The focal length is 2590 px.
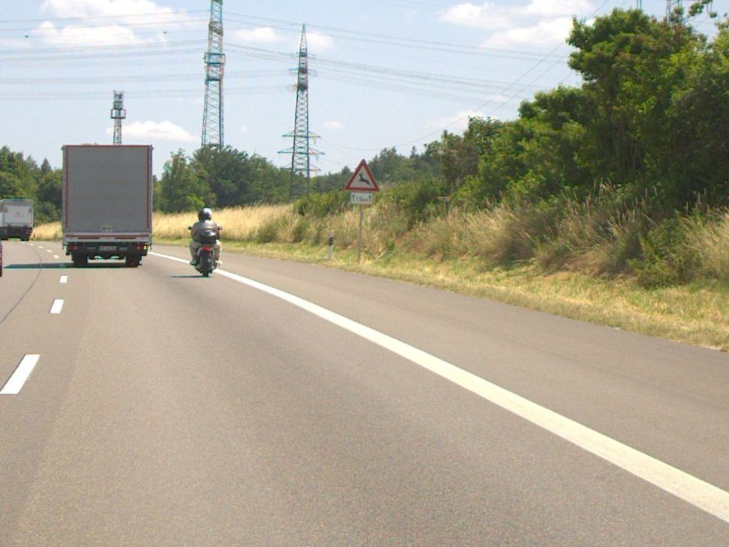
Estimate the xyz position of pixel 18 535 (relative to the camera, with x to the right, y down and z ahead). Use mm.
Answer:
(-1617, 1217, 12064)

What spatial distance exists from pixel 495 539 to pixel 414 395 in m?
9.50

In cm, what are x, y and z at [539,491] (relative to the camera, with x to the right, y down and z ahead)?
(96, 119, 1427)

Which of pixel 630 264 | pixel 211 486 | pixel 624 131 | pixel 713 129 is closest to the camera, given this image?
pixel 211 486

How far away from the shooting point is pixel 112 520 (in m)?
12.7

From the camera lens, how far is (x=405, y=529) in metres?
12.5

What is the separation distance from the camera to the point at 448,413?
1965 cm

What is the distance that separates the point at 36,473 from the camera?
1502cm

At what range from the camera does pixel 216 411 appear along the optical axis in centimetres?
1966

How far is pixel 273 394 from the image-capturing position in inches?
856

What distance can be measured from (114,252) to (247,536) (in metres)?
63.0

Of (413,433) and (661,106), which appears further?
(661,106)

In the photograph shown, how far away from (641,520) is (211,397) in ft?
28.3

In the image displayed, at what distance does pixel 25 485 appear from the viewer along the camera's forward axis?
565 inches

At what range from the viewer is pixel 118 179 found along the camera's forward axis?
72.6m

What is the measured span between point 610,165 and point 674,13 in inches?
224

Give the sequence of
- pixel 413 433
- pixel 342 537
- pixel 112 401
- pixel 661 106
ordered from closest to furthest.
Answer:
1. pixel 342 537
2. pixel 413 433
3. pixel 112 401
4. pixel 661 106

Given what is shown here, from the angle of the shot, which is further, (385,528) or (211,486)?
(211,486)

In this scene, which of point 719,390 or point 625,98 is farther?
point 625,98

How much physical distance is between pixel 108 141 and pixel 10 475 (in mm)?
58096

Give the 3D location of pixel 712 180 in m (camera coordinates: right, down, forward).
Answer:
(6.94, -1.85, 52.12)

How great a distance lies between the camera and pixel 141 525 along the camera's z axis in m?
12.6

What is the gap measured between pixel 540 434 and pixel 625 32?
4610cm
